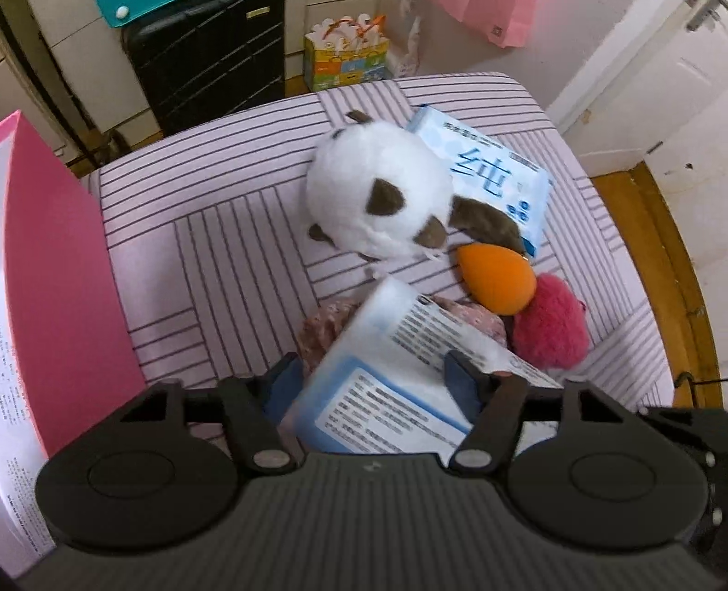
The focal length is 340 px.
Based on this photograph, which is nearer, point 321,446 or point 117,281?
point 321,446

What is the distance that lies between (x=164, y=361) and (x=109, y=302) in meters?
0.055

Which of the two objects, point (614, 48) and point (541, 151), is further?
point (614, 48)

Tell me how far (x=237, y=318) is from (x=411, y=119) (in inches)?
7.55

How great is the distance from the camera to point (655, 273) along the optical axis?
1079mm

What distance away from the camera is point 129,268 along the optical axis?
0.180 m

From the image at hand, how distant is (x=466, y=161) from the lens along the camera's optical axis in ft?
0.731

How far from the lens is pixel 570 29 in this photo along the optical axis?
0.434m

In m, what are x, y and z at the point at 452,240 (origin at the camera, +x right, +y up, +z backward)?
(0.058, 0.036, -0.217)

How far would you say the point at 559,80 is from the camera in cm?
54.0

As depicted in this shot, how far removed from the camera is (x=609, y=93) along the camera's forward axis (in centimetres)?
54.1

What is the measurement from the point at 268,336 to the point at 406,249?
88 millimetres

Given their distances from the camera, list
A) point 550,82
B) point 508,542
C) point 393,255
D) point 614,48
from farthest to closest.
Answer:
point 550,82 → point 614,48 → point 393,255 → point 508,542

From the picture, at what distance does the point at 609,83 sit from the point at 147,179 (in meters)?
0.862

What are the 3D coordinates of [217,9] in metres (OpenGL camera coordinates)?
(-0.290, 0.550, -0.445)

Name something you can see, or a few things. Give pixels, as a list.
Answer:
- white door (678, 55)

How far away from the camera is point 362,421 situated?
13.9 cm

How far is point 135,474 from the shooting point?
0.049 m
